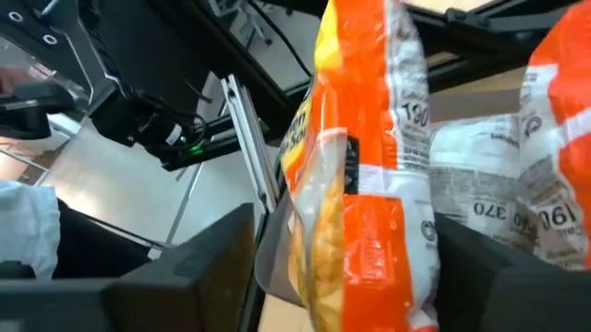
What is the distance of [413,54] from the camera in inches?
3.01

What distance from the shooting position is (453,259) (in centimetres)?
7.1

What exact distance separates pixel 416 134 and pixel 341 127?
0.018 meters

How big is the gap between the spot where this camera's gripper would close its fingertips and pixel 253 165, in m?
0.217

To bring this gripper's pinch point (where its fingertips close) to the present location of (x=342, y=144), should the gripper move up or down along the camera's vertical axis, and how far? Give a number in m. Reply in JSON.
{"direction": "up", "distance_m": 0.024}

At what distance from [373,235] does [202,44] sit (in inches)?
10.76

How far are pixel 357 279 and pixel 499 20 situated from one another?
0.264 meters

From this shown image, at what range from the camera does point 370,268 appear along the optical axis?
64 millimetres

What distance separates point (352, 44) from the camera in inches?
3.03

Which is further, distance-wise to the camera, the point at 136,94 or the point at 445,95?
the point at 136,94

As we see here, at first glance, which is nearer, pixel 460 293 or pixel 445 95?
pixel 460 293

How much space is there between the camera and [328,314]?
0.220ft

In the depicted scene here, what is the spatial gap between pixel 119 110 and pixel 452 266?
471mm

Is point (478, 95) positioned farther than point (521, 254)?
Yes

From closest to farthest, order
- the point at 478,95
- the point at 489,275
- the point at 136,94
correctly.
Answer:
the point at 489,275, the point at 478,95, the point at 136,94

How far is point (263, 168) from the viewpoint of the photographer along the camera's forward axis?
318 mm

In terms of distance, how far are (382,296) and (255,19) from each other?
3.117m

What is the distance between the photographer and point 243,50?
0.296m

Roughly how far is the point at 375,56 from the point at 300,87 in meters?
0.311

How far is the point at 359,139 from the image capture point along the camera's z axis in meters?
0.072

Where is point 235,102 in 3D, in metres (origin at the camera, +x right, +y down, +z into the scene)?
(-0.063, -0.068, 0.316)

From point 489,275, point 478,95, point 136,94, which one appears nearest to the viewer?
point 489,275

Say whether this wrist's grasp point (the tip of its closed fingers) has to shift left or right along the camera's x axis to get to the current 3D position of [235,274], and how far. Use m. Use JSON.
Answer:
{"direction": "left", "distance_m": 0.025}

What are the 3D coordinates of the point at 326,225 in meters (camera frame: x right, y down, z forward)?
(0.007, 0.014, 0.070)

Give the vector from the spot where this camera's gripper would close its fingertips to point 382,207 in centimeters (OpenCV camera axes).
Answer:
(0.9, -0.9, -4.1)

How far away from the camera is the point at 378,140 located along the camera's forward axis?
72 mm

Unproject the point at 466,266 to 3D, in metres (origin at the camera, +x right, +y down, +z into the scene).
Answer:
(0.039, 0.022, 0.066)
